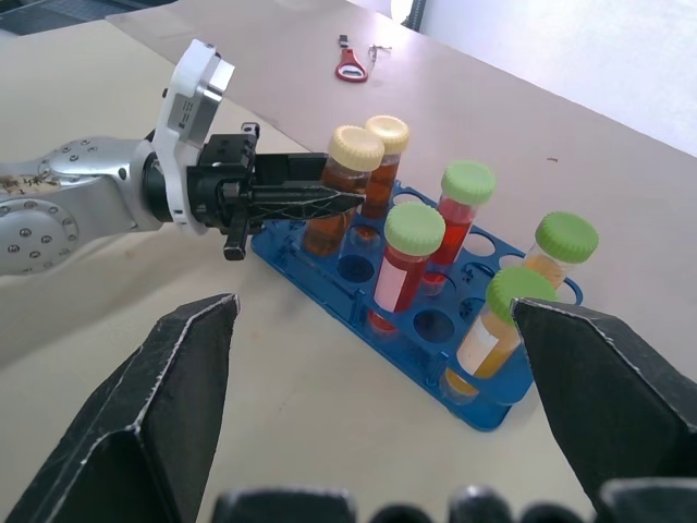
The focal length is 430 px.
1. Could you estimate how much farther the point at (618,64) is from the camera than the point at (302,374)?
51.1 cm
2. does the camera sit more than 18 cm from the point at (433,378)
Yes
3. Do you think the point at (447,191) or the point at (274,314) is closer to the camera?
The point at (447,191)
